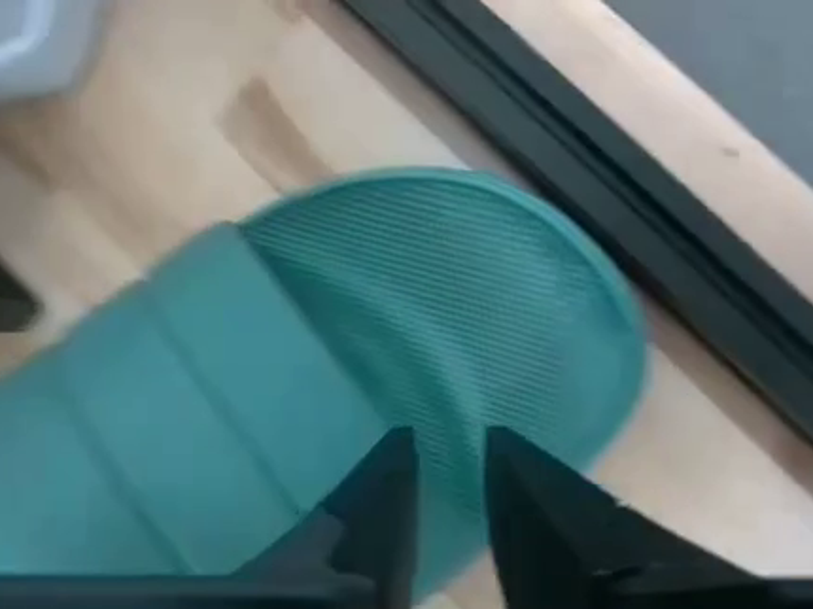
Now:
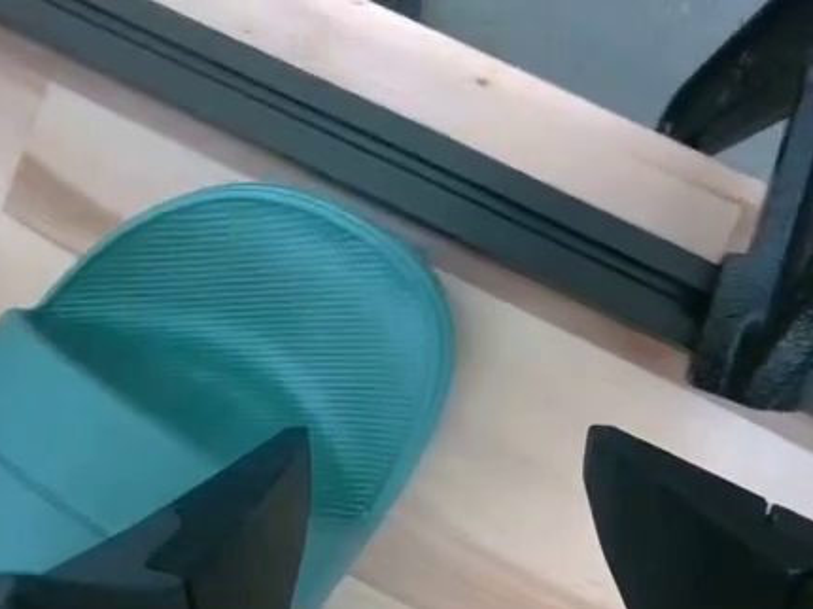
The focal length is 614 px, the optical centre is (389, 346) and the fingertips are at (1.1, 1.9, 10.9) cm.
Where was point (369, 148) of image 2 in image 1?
[608, 180]
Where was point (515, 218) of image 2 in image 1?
[731, 296]
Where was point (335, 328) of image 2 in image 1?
[518, 340]
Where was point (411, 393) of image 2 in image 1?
[573, 428]
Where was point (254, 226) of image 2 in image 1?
[480, 218]
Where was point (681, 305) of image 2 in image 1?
out of view
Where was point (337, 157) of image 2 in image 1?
[575, 178]
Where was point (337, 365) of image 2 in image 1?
[506, 377]
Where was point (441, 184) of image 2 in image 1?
[669, 239]
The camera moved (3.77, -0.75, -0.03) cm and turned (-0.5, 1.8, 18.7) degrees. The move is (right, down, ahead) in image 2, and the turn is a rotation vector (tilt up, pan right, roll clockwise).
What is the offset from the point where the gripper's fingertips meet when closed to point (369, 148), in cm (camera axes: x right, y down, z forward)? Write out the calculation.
Same point in image 1: (608, 180)
Lens distortion: small
Without the rotation = (608, 180) rotated by (0.5, -1.8, -18.7) degrees = (522, 118)
Disparity in x = 522 - 369 = 153 px
Pixels from centre = 522 - 389 = 133 px
Depth = (focal length × move right - pixels from centre × move ahead) / disparity = (614 × 3.77 - 133 × (-0.03)) / 153 = (2314.78 - (-3.99)) / 153 = 2318.77 / 153 = 15.2 cm
Right of the camera = (x - centre x) × depth / focal length = (369 - 389) × 15.2 / 614 = -0.5 cm
Down from the camera = (y - centre y) × depth / focal length = (148 - 346) × 15.2 / 614 = -4.9 cm
Offset = (right, down, depth) - fingertips = (-0.5, -4.9, 15.2) - (1.1, 1.9, 10.9) = (-1.6, -6.8, 4.3) cm
Would the fingertips close on that exact spot? no
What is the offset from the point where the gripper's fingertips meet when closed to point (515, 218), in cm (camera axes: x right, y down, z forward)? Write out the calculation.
Same point in image 1: (731, 296)
Lens distortion: small
Without the rotation = (731, 296) rotated by (0.5, -1.8, -18.7) degrees = (673, 189)
Disparity in x = 673 - 515 = 158 px
Pixels from centre = 673 - 389 = 284 px
Depth = (focal length × move right - pixels from centre × move ahead) / disparity = (614 × 3.77 - 284 × (-0.03)) / 158 = (2314.78 - (-8.52)) / 158 = 2323.3 / 158 = 14.7 cm
Right of the camera = (x - centre x) × depth / focal length = (515 - 389) × 14.7 / 614 = 3.0 cm
Down from the camera = (y - centre y) × depth / focal length = (218 - 346) × 14.7 / 614 = -3.1 cm
Offset = (right, down, depth) - fingertips = (3.0, -3.1, 14.7) - (1.1, 1.9, 10.9) = (1.9, -5.0, 3.8) cm
Would the fingertips close on that exact spot? no
